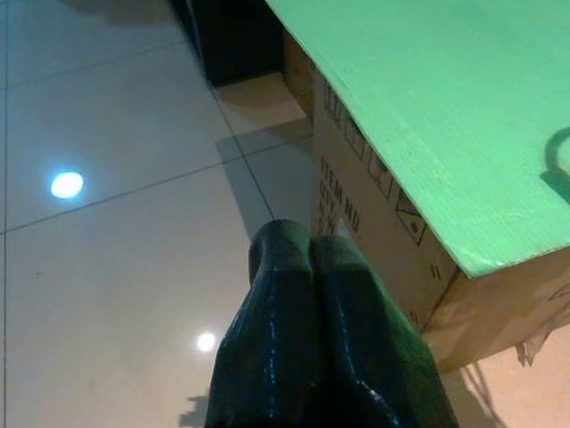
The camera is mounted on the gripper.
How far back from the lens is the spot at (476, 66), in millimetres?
It's 294 mm away.
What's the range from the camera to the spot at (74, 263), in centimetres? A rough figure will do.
About 85 cm.
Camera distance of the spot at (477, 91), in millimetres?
Around 276 mm.
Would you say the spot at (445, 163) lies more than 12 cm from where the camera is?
Yes
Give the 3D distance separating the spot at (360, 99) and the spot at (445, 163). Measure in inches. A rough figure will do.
That's roughly 3 in.
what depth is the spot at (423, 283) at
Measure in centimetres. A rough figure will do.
Depth: 44 cm.
